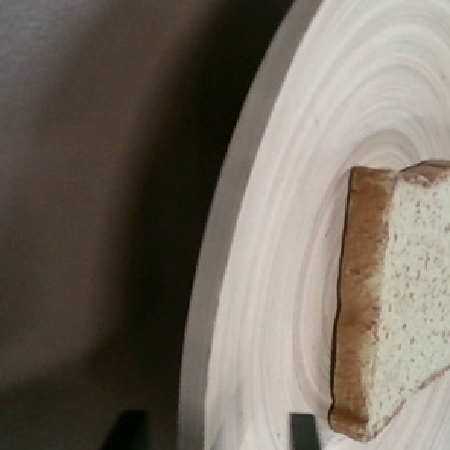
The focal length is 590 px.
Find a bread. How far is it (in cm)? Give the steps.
Position in the image: (423, 227)
Opposite edges: (405, 400), (431, 162)
Apparent size = sqrt((431 - 405)^2 + (400 - 162)^2) = 239 px
Actual size ≈ 11.4 cm
Distance from the camera = focal length * actual size / apparent size = 590 * 11.4 / 239 = 28.1 cm
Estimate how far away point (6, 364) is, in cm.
14.2
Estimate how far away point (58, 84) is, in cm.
13.9
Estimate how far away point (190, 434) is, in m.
0.136
